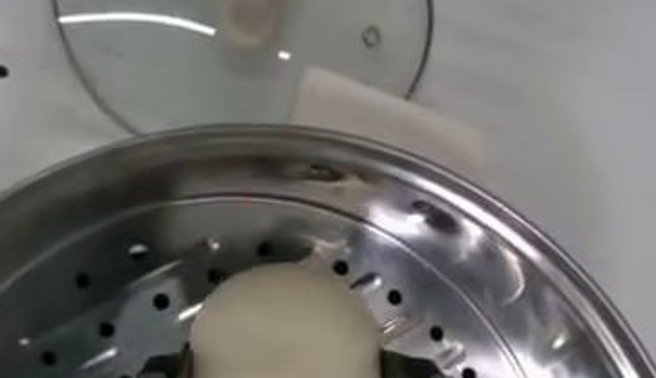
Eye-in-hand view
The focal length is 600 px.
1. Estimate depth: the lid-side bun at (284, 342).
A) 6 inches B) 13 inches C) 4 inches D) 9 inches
D) 9 inches
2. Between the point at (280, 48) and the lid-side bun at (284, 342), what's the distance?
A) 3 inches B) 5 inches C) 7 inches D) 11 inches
D) 11 inches
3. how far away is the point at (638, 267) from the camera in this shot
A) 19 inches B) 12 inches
A) 19 inches
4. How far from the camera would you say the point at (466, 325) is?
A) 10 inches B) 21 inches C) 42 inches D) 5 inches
A) 10 inches
